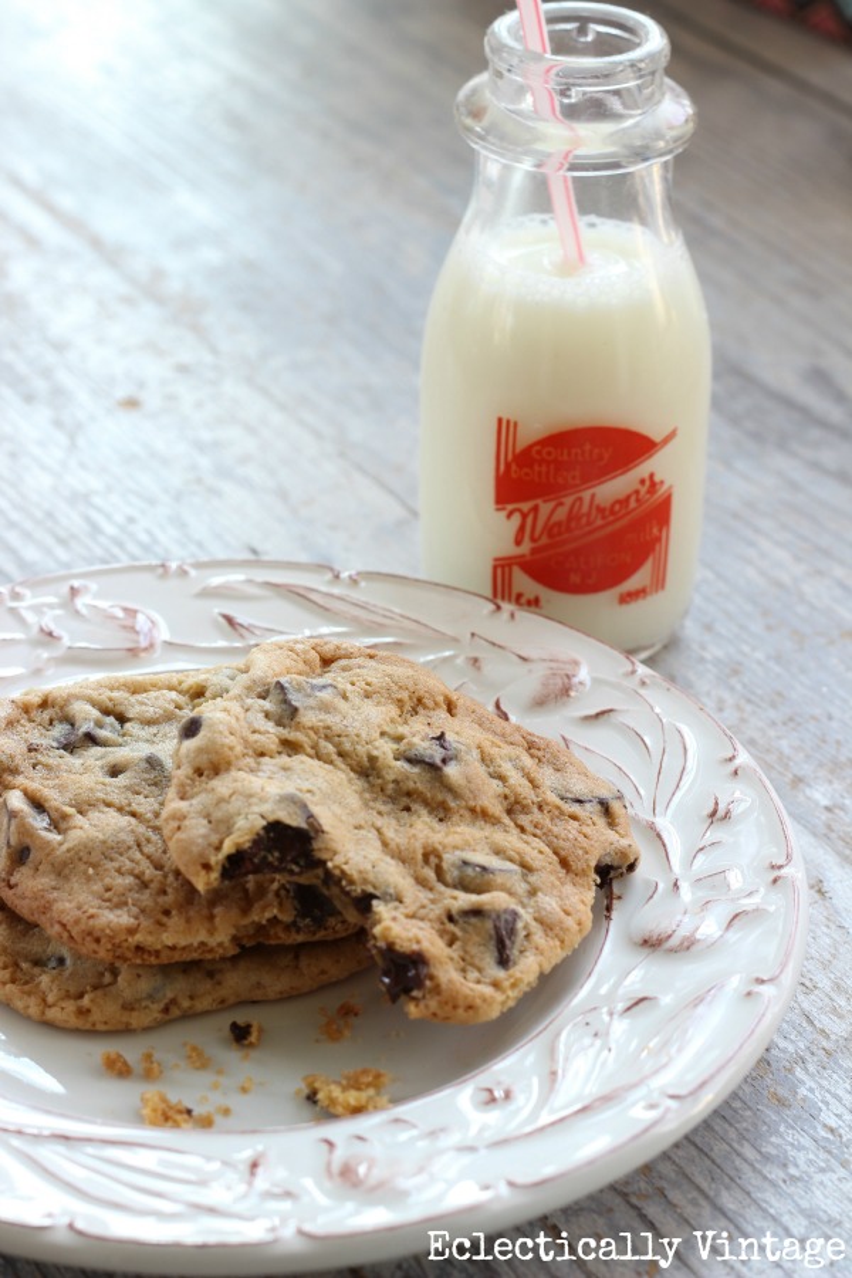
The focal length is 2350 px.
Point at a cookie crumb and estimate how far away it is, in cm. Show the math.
Pixel: (348, 1091)
Edge pixels: (304, 1092), (384, 1089)
Size in pixels = √((384 - 304)² + (1092 - 1089)²) = 80 px
Real size ≈ 1.4 cm
Depth = focal length × real size / size in pixels = 2350 × 1.4 / 80 = 41.1 cm
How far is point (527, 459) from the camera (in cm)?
51.1
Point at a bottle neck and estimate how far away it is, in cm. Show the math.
Pixel: (588, 195)
Edge pixels: (474, 195), (670, 200)
Size in pixels = √((670 - 474)² + (200 - 195)²) = 196 px
Real size ≈ 4.3 cm
Depth = focal length × real size / size in pixels = 2350 × 4.3 / 196 = 51.6 cm
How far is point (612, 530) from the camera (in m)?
0.519
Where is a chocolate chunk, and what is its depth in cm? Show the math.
Pixel: (277, 849)
Edge pixels: (222, 874), (321, 829)
Size in pixels = √((321 - 222)² + (874 - 829)²) = 109 px
Real size ≈ 1.9 cm
Depth = focal length × real size / size in pixels = 2350 × 1.9 / 109 = 41.0 cm
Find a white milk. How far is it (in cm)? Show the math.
Pixel: (565, 426)
Edge pixels: (548, 222), (587, 631)
Size in pixels = √((587 - 548)² + (631 - 222)²) = 411 px
Real size ≈ 9.0 cm
Depth = focal length × real size / size in pixels = 2350 × 9.0 / 411 = 51.5 cm
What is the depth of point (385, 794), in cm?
43.0
